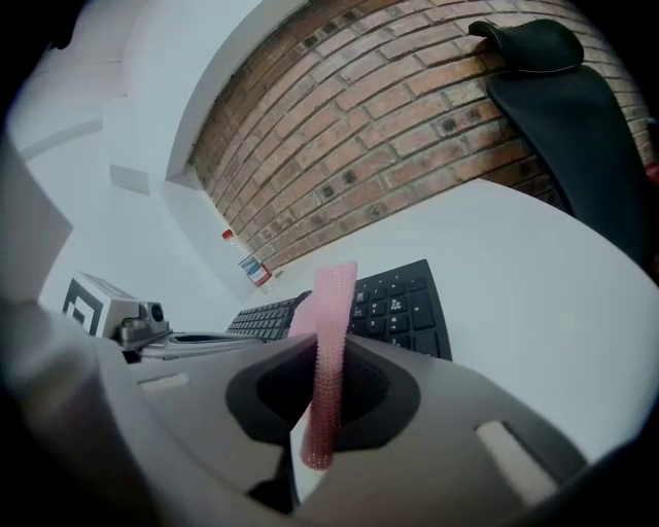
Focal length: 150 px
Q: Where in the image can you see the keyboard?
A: 402,305
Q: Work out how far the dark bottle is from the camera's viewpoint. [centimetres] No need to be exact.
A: The camera can't see the dark bottle from here.
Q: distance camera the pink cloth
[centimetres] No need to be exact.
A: 8 cm
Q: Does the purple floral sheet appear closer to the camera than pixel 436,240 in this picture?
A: I can't tell, because I don't see any purple floral sheet.
